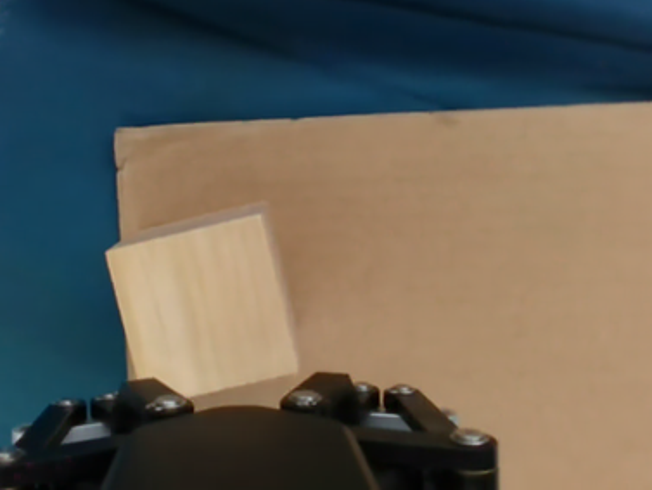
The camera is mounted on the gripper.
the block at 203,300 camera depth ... 29 cm.
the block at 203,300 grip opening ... 6 cm.
